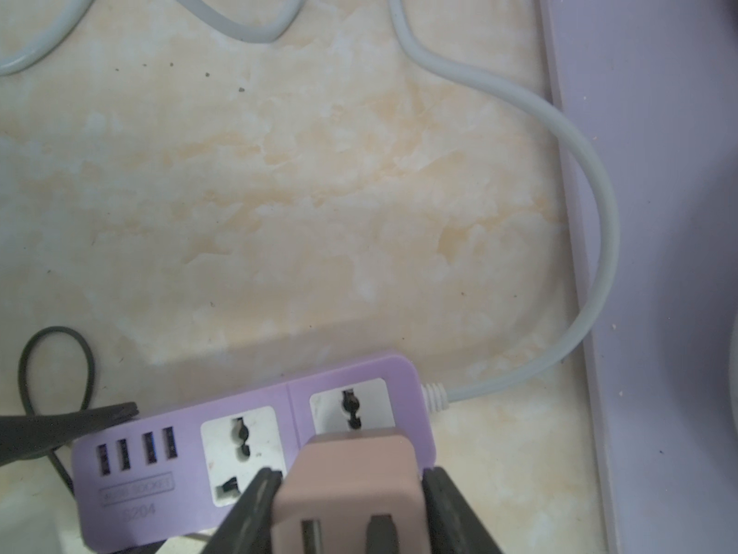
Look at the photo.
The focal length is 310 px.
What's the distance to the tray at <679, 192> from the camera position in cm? 17.2
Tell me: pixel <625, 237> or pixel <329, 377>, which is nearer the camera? pixel <329, 377>
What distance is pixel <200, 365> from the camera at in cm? 15.9
